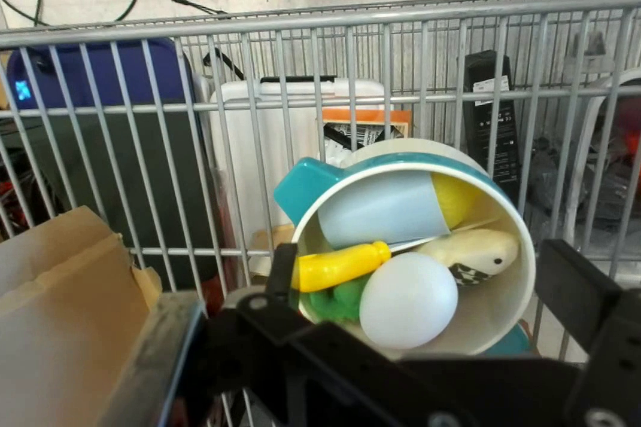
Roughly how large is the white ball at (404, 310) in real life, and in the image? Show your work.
Real size ≈ 5.0 cm
Endpoints: (386, 347), (431, 257)
Size in pixels = √((431 - 386)² + (347 - 257)²) = 101 px
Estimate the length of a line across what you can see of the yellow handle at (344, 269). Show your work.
Real size ≈ 1.6 cm
Endpoints: (340, 250), (347, 281)
Size in pixels = √((347 - 340)² + (281 - 250)²) = 32 px
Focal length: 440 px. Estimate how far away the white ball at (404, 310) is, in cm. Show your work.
Depth = focal length · real size / size in pixels = 440 · 5.0 / 101 = 21.8 cm
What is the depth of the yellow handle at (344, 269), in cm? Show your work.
Depth = focal length · real size / size in pixels = 440 · 1.6 / 32 = 22.0 cm
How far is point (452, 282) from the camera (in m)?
0.21
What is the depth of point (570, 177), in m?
0.72
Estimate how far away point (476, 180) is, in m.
0.20
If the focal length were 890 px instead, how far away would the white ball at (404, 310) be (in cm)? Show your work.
Depth = focal length · real size / size in pixels = 890 · 5.0 / 101 = 44.1 cm
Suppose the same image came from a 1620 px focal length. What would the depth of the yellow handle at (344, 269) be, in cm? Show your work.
Depth = focal length · real size / size in pixels = 1620 · 1.6 / 32 = 81.0 cm
